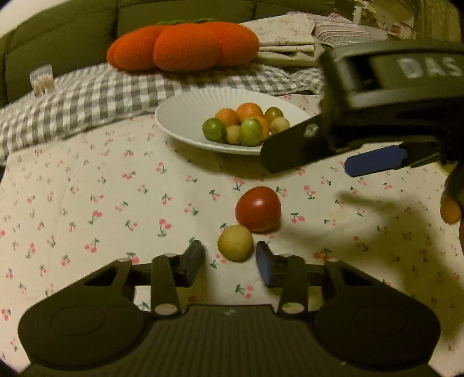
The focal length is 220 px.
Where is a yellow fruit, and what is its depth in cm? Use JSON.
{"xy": [235, 243], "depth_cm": 15.4}
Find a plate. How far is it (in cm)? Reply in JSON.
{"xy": [180, 122], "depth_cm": 27.2}
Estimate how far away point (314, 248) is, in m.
0.172
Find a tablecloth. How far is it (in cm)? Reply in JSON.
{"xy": [86, 203], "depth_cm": 20.2}
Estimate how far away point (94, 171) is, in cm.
24.1
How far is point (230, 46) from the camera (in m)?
0.356
